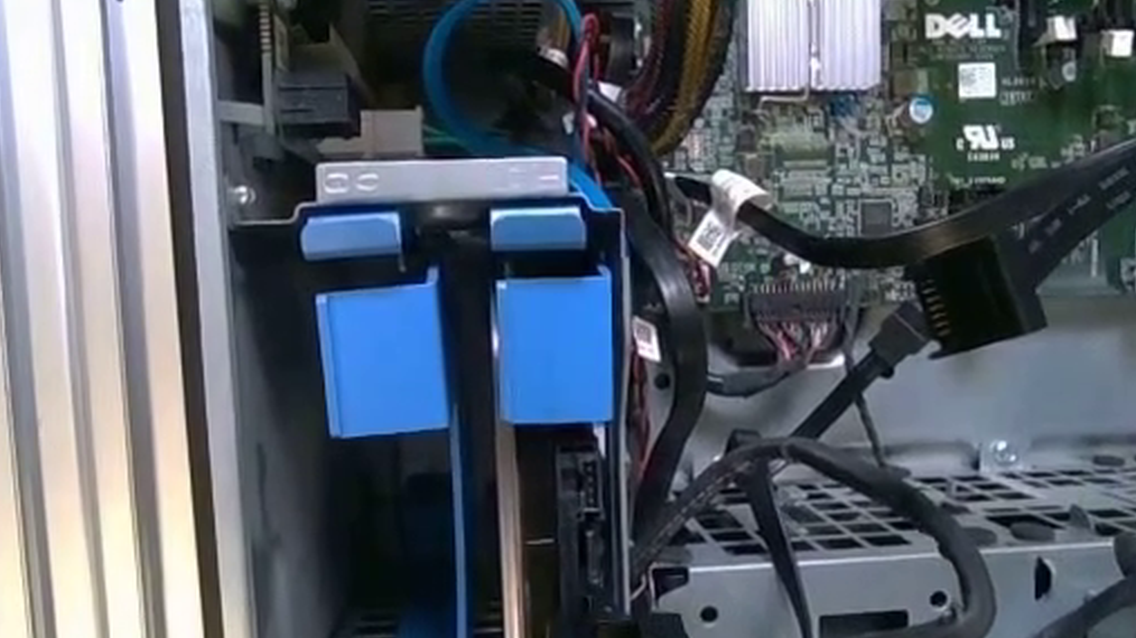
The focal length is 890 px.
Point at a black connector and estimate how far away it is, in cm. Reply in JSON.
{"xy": [975, 292], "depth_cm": 11.7}
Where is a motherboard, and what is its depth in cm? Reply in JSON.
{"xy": [980, 101], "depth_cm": 29.5}
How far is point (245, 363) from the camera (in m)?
0.15
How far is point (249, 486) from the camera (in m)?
0.15
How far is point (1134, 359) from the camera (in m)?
0.32
